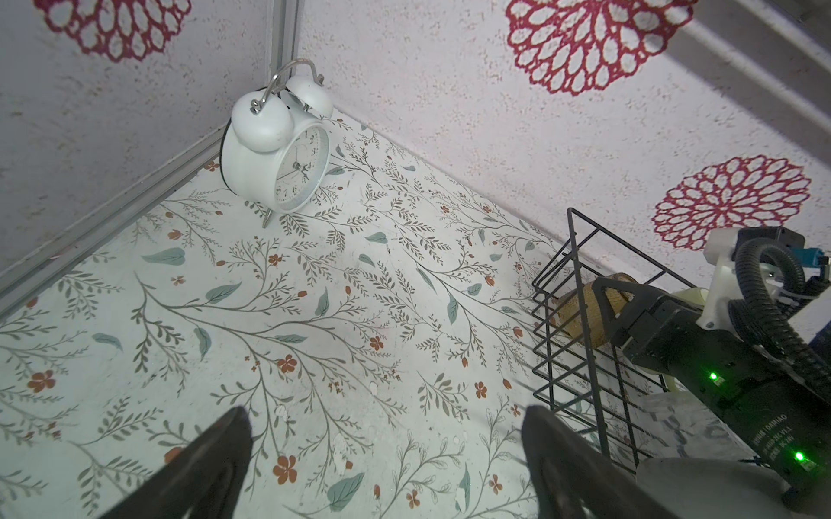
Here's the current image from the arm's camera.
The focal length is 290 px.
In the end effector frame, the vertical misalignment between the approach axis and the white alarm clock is 6.0 cm up.
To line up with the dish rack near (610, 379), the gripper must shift right.
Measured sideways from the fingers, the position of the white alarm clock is 10.0 cm to the left.
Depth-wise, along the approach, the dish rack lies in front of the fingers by 21.4 cm.
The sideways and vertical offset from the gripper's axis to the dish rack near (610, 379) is 28.8 cm to the right and 22.3 cm down.
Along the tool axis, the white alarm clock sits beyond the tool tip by 19.7 cm.
